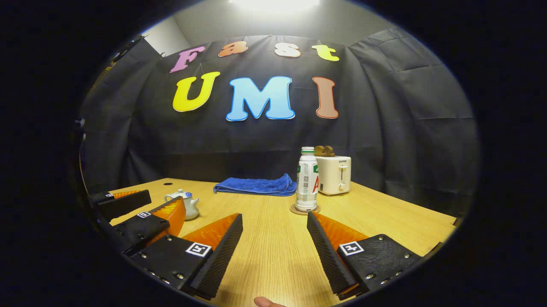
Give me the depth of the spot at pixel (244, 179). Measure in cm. About 65.0 cm.
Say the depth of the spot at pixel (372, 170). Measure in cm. It's about 61.3 cm away.
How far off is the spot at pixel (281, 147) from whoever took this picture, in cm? Somewhere near 66.0 cm.
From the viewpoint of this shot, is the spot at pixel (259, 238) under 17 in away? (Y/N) Y
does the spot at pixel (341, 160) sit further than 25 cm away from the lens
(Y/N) Y
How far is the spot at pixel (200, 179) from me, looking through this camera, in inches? Roughly 26.7 in.
